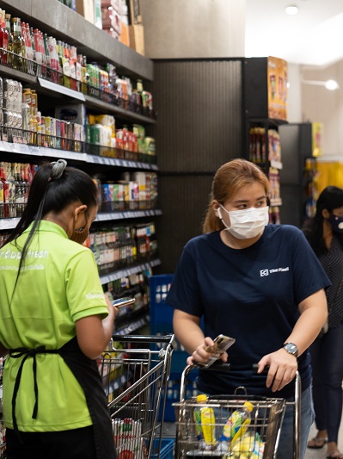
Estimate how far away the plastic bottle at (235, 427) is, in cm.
245.9
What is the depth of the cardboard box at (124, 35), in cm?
733.6
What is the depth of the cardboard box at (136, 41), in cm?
754.7
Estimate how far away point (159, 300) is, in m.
5.797
